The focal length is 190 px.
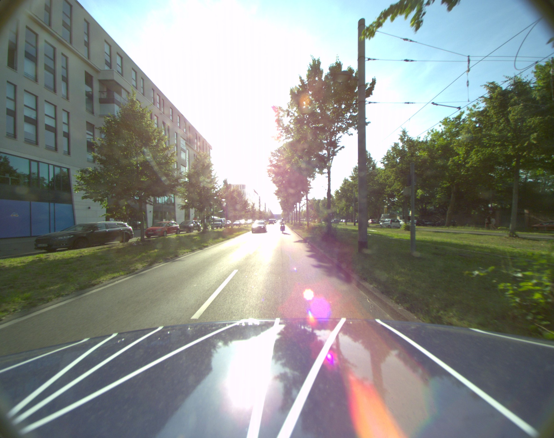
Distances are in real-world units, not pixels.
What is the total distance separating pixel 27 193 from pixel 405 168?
115 ft

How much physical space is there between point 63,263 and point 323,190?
12.3 metres

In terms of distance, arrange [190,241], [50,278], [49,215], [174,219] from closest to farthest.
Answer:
[50,278], [190,241], [49,215], [174,219]

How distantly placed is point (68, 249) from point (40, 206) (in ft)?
46.0

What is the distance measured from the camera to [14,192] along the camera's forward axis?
634 inches

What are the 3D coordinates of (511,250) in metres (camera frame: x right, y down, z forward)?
(10.67, 1.35, 8.90)

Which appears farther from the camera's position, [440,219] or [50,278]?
[440,219]

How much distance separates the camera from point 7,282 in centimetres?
521

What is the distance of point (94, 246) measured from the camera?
1109cm

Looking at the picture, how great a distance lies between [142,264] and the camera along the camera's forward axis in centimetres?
752

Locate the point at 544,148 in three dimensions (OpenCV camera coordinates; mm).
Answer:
(13866, -3746, 10118)

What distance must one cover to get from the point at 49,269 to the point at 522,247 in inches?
818

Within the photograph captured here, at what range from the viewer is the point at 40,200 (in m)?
17.8

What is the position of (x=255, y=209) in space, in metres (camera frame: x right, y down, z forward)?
(-7.01, -3.55, 60.67)

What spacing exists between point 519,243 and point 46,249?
25293mm

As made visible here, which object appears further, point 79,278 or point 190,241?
point 190,241

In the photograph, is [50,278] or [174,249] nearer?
[50,278]

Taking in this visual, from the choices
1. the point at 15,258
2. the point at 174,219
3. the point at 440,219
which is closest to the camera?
the point at 15,258

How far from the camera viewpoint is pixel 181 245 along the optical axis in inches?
506

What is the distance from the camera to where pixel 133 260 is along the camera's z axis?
808 centimetres

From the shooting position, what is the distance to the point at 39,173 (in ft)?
58.2

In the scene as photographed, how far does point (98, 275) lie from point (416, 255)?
11378 mm

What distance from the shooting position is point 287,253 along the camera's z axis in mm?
9919
